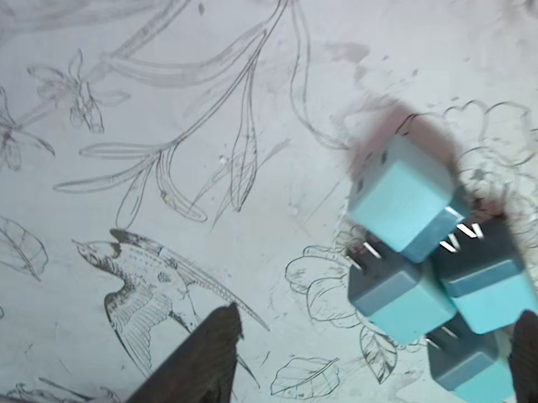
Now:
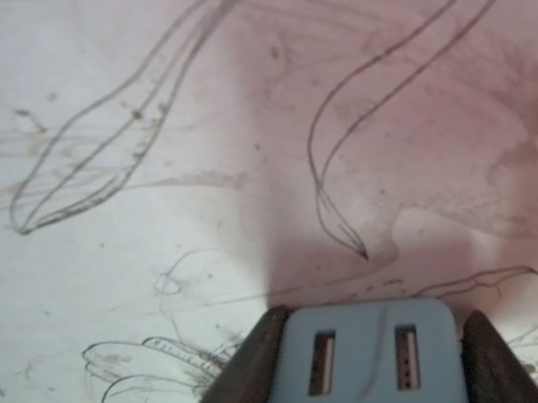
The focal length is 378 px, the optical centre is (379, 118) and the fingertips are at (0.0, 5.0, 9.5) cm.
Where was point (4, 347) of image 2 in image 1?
[257, 288]
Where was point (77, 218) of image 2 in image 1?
[250, 192]
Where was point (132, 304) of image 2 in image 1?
[287, 230]
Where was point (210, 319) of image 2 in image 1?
[318, 221]
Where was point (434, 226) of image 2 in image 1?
[359, 118]
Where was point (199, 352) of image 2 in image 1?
[328, 248]
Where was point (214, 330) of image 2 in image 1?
[324, 228]
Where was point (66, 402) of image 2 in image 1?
[294, 322]
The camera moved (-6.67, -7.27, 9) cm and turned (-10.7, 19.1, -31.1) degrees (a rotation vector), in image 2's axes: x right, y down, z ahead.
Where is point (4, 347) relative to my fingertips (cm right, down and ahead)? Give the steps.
Match in image 1: (257, 288)
Lens distortion: small
Corrected for the turn = (257, 288) rotated by (10.7, -19.1, 31.1) degrees = (42, 102)
Shift in y = 102 - 347 = -245 px
Pixels from centre = 102 - 118 = -16 px
Depth = (focal length * move down - pixels from centre * move ahead) / shift = (378 * (-7.27) - (-16) * 9) / (-245) = (-2748.06 - (-144)) / (-245) = -2604.06 / (-245) = 10.6 cm
Right of the camera: about -10.6 cm
Down from the camera: about 6.0 cm
Offset = (right, down, depth) - fingertips = (-10.6, 6.0, 10.6) - (0.0, 5.0, 9.5) = (-10.6, 1.0, 1.1) cm
Between the fingers? no
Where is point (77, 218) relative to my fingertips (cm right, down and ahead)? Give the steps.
Match in image 1: (250, 192)
Lens distortion: small
Corrected for the turn = (250, 192) rotated by (10.7, -19.1, 31.1) degrees = (86, 0)
Shift in y = 0 - 218 = -218 px
Pixels from centre = 0 - 118 = -118 px
Depth = (focal length * move down - pixels from centre * move ahead) / shift = (378 * (-7.27) - (-118) * 9) / (-218) = (-2748.06 - (-1062)) / (-218) = -1686.06 / (-218) = 7.7 cm
Right of the camera = (x - centre x) * depth / focal length = (77 - 379) * 7.7 / 378 = -6.2 cm
Down from the camera = (y - centre y) * depth / focal length = (218 - 118) * 7.7 / 378 = 2.0 cm
Offset = (right, down, depth) - fingertips = (-6.2, 2.0, 7.7) - (0.0, 5.0, 9.5) = (-6.2, -3.0, -1.8) cm
Between the fingers? no
